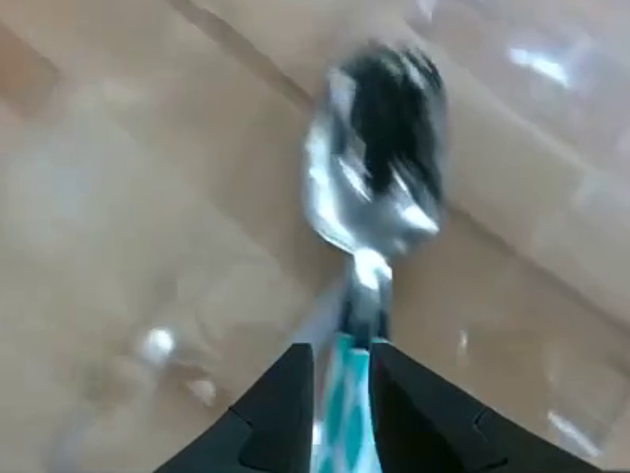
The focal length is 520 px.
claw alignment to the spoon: Right by 0.009 m and up by 0.041 m.
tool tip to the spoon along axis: 0.051 m.
